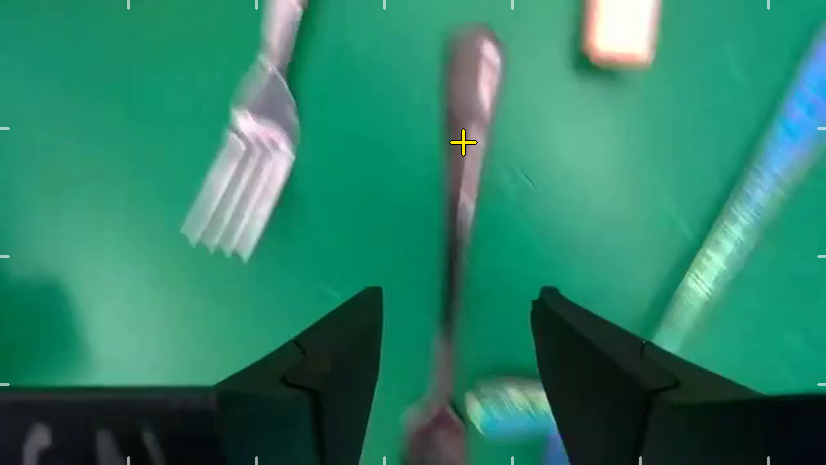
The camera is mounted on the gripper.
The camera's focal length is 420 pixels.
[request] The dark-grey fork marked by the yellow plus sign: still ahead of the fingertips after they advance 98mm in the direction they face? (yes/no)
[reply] no
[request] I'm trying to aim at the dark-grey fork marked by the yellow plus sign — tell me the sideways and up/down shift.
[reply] 6mm to the right, 34mm up
